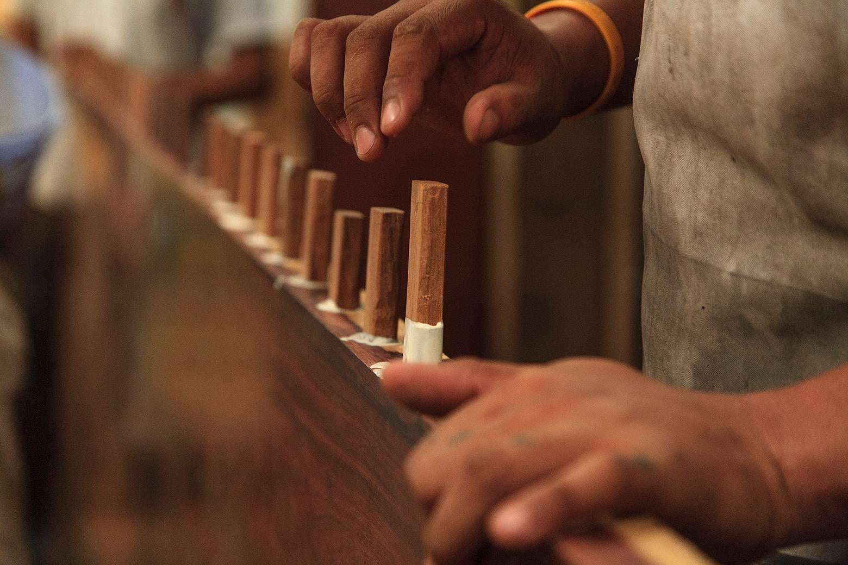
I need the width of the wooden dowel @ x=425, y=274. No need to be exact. 14 millimeters
